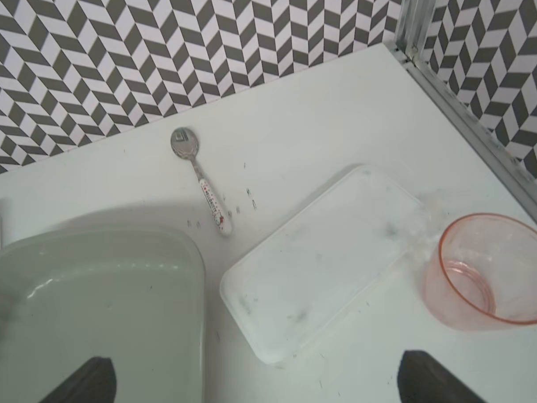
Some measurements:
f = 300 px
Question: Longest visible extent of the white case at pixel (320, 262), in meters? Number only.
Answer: 0.21

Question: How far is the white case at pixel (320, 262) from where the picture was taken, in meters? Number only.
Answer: 0.29

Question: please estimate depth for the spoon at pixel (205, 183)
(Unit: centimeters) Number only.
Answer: 38

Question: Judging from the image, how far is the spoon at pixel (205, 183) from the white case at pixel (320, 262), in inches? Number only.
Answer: 7

